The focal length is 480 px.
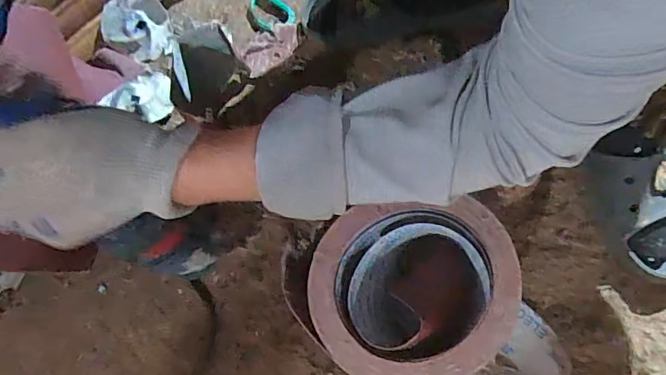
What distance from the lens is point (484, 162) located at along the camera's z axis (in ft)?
0.872

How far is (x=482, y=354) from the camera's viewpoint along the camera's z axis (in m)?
0.370

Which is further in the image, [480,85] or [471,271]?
[471,271]

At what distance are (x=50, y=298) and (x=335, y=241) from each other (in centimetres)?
36.1

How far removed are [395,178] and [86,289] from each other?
42.6cm

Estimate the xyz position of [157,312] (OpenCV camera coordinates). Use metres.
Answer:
(-0.186, 0.133, 0.525)

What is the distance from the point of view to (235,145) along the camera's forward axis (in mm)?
289

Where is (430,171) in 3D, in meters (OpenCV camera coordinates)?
(0.056, -0.009, 0.267)

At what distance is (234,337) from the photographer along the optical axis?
1.636ft

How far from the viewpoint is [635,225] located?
449mm

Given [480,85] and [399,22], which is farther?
[399,22]

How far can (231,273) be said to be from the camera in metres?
0.521

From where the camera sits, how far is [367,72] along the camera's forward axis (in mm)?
627

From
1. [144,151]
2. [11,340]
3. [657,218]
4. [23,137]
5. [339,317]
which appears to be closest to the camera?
[23,137]

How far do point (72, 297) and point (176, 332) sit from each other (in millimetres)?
135

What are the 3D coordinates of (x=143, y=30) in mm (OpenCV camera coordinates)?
(-261, -217, 667)

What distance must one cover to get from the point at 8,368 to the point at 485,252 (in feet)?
1.680

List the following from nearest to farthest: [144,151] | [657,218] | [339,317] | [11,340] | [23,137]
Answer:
[23,137] → [144,151] → [339,317] → [657,218] → [11,340]

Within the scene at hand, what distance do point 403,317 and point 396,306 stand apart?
13 millimetres

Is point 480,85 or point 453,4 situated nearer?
point 480,85

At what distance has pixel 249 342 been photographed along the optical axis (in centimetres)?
49.4

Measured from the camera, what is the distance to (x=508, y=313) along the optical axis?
1.233 ft

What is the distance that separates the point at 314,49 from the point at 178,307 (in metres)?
0.360
